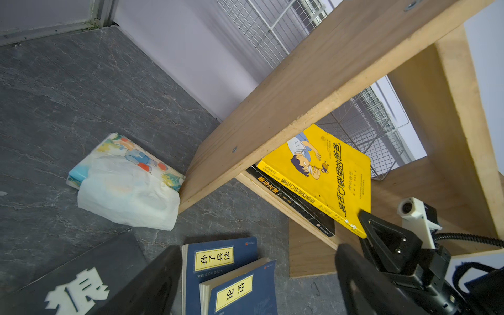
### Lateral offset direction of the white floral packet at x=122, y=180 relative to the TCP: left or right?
Left.

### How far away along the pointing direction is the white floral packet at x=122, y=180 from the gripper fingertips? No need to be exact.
16 cm.

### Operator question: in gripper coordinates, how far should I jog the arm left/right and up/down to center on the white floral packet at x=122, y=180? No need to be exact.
Left 20 cm / down 6 cm.

